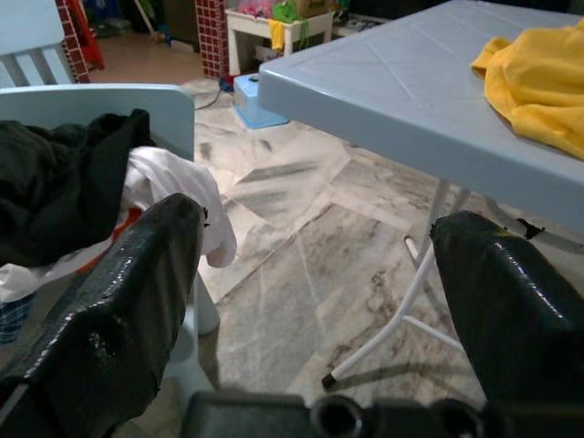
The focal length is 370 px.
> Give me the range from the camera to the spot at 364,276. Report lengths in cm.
119.9
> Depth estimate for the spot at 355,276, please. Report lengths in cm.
120.1
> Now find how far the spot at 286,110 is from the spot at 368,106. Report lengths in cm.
9.6
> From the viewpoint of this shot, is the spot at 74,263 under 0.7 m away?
yes
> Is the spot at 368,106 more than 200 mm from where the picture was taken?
yes
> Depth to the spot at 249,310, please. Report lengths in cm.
108.3
